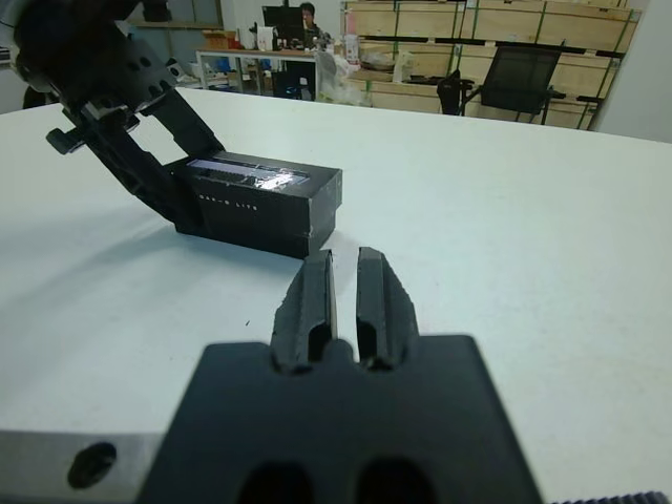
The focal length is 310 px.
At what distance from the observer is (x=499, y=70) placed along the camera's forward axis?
1.983m

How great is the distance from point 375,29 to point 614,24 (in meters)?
1.566

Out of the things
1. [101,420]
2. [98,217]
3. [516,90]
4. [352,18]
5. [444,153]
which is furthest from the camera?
[352,18]

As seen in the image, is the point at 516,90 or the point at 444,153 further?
the point at 516,90

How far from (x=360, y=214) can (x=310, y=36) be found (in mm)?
3423

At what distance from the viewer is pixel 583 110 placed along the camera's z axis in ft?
6.869

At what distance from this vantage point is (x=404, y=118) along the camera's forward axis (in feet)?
1.953

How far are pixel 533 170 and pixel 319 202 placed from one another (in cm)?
32.8

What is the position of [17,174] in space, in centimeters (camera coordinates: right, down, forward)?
(-35.0, -10.1, 32.0)

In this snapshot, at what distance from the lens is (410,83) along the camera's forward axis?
2449mm

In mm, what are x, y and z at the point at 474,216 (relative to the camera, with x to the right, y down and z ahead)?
(114, -47, 278)

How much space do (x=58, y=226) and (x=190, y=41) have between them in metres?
4.601

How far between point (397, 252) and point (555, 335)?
0.349 feet

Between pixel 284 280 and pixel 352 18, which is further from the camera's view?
pixel 352 18

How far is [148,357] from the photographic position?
14.5 cm

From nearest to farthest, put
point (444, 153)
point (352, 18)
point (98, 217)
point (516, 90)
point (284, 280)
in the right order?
point (284, 280) < point (98, 217) < point (444, 153) < point (516, 90) < point (352, 18)

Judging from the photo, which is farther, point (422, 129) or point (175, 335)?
point (422, 129)

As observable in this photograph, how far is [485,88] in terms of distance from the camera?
2056mm

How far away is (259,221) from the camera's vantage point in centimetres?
20.8

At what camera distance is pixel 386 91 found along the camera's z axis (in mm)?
2544

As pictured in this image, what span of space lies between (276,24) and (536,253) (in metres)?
3.666

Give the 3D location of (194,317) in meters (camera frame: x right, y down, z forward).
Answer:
(-0.081, 0.026, 0.166)

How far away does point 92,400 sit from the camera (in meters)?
0.127
